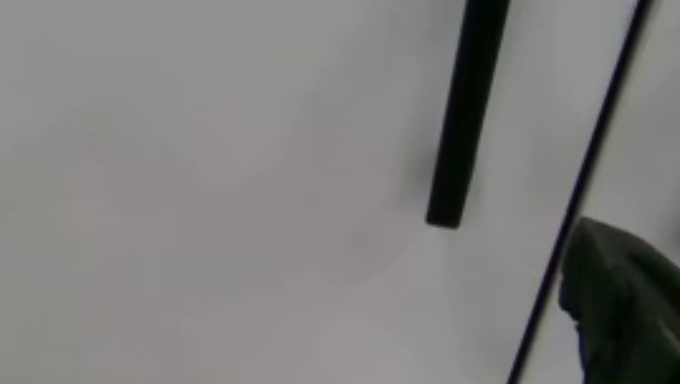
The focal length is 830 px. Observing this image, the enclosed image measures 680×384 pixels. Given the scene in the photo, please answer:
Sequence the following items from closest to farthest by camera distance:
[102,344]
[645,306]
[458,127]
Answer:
[645,306] → [458,127] → [102,344]

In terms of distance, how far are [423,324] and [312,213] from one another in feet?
0.205

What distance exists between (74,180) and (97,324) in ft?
0.257

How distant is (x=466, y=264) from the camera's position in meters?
0.302

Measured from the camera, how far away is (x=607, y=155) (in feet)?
0.887

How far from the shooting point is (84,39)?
0.924ft

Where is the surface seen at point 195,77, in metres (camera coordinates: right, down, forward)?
(-0.050, -0.039, 0.281)

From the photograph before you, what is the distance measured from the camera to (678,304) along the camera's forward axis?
0.367 ft

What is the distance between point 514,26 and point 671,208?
77 millimetres

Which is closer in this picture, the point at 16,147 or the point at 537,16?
the point at 537,16

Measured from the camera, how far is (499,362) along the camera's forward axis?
0.323 metres

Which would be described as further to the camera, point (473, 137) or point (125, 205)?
point (125, 205)

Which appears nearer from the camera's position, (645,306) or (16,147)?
(645,306)

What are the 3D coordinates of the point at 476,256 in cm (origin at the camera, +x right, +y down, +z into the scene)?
(4.6, 2.3, 29.9)

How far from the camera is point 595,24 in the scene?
0.249m

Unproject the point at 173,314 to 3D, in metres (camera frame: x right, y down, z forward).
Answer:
(-0.072, 0.053, 0.345)

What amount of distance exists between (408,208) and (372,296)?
1.70 inches

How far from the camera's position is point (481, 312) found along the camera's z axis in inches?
12.26

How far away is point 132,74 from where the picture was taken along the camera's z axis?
0.286m

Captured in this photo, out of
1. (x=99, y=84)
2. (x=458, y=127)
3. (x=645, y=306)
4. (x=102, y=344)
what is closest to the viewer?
(x=645, y=306)

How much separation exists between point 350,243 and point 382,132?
48mm

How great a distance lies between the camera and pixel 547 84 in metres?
0.261
